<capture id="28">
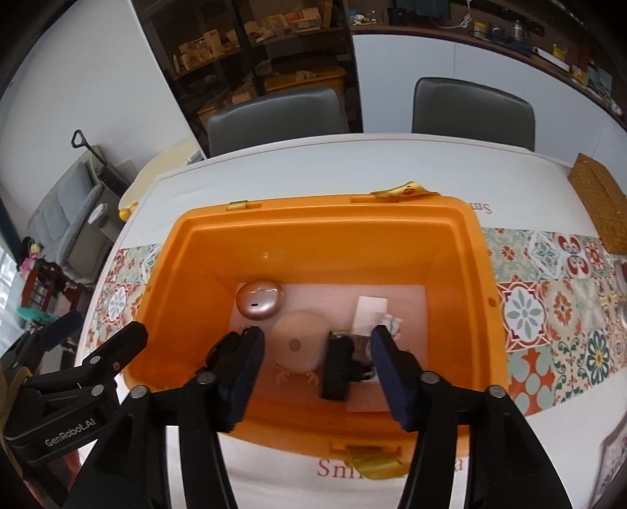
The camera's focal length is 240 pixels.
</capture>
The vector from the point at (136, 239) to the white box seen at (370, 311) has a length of 57 cm.
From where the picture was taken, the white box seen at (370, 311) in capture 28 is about 26 cm away.
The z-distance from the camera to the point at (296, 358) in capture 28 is 24 cm.
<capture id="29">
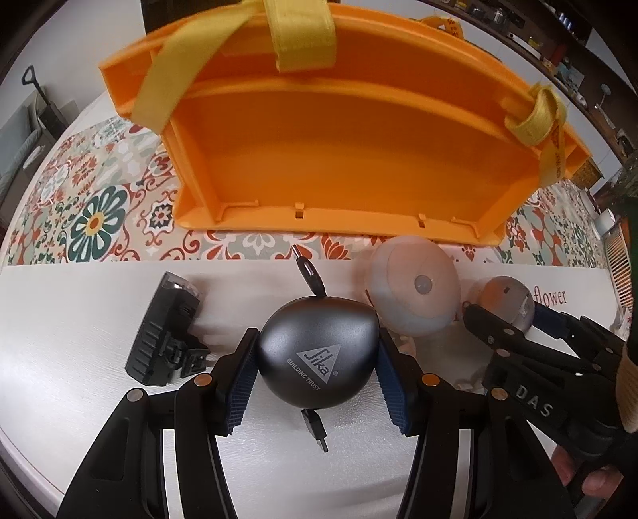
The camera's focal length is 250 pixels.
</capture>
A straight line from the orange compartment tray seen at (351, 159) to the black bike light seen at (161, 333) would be 15 cm long.
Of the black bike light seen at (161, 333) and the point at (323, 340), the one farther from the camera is the black bike light seen at (161, 333).
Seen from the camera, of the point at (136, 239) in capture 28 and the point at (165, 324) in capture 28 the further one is the point at (136, 239) in capture 28.
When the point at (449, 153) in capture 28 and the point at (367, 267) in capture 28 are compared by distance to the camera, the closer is the point at (367, 267) in capture 28.
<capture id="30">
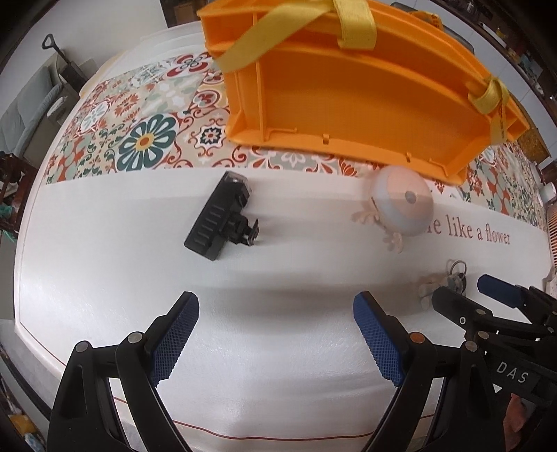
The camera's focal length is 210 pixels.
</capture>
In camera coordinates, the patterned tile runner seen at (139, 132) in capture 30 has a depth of 22 cm.
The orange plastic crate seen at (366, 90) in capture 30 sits 12 cm from the camera.
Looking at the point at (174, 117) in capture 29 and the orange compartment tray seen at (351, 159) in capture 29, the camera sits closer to the point at (174, 117) in capture 29.
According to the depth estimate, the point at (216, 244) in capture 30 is 16 cm from the camera.
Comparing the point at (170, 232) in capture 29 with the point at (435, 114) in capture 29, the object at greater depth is the point at (170, 232) in capture 29.
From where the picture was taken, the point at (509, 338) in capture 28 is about 23 cm away.
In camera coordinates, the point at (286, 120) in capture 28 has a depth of 52 cm.
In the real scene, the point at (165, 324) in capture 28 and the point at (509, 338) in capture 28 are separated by 40 cm, point to point.
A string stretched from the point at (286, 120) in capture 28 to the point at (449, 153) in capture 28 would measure 39 cm.
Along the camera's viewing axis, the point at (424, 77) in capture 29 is 7 cm out.
